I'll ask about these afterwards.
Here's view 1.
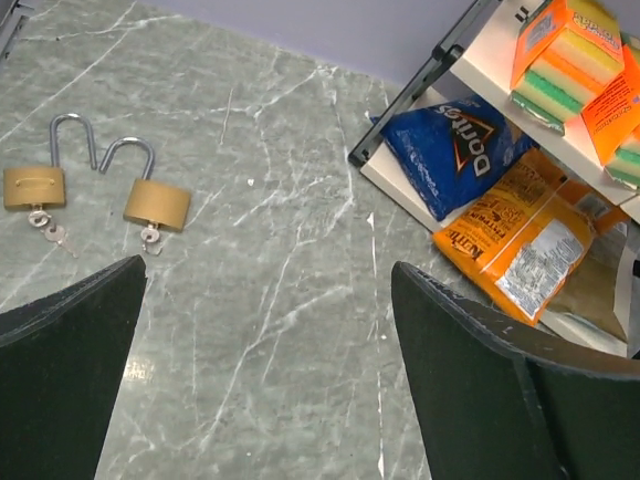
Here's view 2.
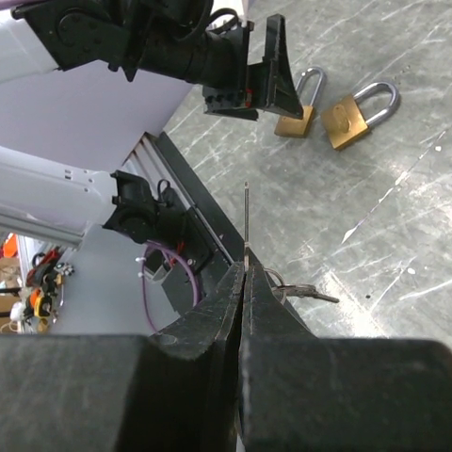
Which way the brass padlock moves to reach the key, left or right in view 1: left.
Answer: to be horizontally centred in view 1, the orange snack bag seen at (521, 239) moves left.
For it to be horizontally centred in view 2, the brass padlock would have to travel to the left.
